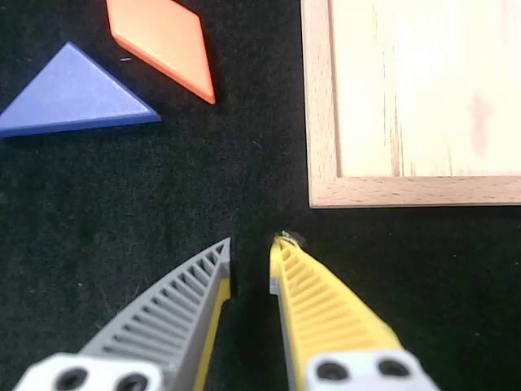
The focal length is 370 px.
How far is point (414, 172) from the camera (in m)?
0.14
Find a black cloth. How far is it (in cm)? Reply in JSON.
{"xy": [106, 208], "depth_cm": 14.2}
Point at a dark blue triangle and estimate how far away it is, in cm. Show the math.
Position in the image: (73, 95)
Edges: (72, 44), (80, 129)
Size in the image = √((80 − 72)² + (129 − 44)²) = 85 px
Physical size ≈ 3.2 cm
Depth = focal length × physical size / size in the image = 370 × 3.2 / 85 = 13.9 cm
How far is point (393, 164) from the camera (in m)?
0.14
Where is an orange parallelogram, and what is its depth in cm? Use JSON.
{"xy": [158, 30], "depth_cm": 14.1}
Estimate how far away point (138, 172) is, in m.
0.14
